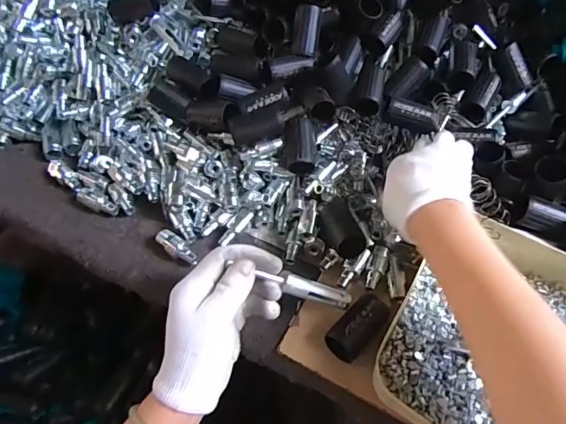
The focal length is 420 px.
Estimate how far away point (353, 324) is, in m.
0.389
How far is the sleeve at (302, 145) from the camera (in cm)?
49.7
